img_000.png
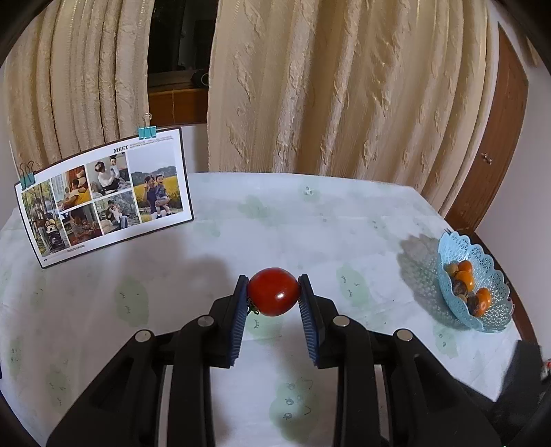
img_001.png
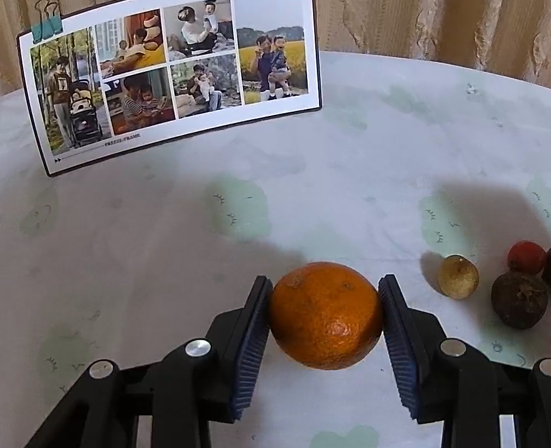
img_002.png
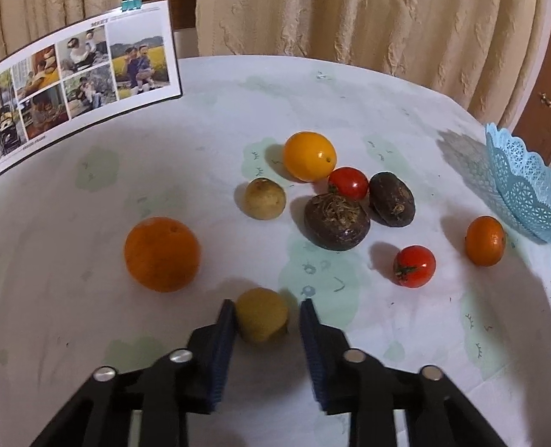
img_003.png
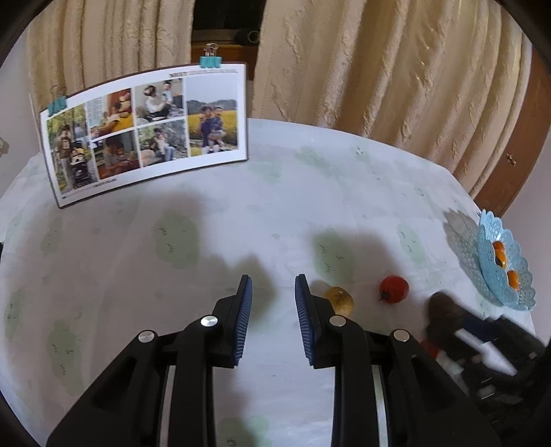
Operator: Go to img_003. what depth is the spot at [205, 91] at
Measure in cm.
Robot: 21.8 cm
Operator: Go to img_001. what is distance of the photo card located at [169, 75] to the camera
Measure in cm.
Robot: 27.7 cm
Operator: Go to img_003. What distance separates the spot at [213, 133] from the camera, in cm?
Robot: 25.2 cm
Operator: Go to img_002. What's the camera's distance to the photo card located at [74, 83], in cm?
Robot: 20.9 cm
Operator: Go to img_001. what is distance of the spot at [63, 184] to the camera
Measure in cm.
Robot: 27.4 cm
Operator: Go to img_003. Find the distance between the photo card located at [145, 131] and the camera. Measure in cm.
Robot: 20.7 cm
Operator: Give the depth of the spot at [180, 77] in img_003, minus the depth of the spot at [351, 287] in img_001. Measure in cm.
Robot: 8.9 cm
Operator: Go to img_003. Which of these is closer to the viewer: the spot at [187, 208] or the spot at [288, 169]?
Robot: the spot at [187, 208]
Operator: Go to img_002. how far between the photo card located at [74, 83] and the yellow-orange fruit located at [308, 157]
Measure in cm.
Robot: 29.1 cm
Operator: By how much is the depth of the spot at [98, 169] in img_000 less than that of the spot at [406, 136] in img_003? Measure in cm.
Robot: 34.1 cm
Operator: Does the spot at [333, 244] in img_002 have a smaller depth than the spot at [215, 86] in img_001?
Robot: yes
